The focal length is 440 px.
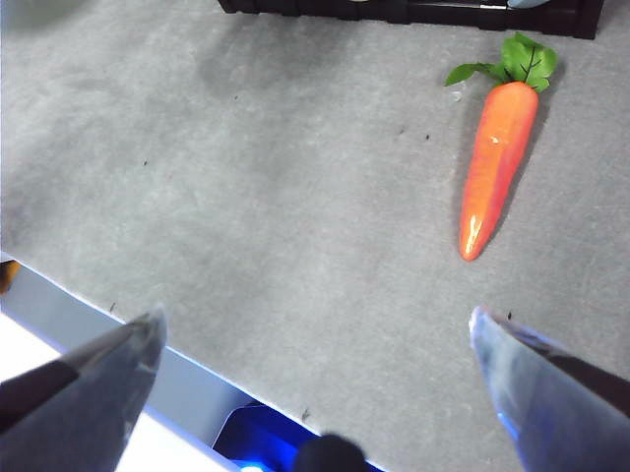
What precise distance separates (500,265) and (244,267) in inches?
8.25

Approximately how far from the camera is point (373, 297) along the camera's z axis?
0.346 meters

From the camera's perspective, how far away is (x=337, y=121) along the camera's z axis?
42.1 cm

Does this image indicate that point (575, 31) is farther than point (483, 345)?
Yes

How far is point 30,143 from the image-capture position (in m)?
0.561

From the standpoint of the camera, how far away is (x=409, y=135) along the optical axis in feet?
1.286

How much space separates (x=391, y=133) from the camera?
398 mm

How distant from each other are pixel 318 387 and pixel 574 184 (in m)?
0.244

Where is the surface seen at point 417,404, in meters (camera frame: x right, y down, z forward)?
(0.065, 0.118, 0.307)

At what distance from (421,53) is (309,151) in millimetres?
142

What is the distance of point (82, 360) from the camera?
0.311 feet

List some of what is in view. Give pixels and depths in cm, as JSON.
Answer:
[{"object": "carrot", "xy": [497, 162], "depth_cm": 32.7}]

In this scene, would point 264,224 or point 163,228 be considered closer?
point 264,224

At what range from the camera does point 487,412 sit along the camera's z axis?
0.293 meters

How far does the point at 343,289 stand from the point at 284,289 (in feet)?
0.166

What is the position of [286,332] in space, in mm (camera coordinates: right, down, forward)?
(-29, 79, 357)

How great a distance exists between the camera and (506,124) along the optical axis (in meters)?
0.331
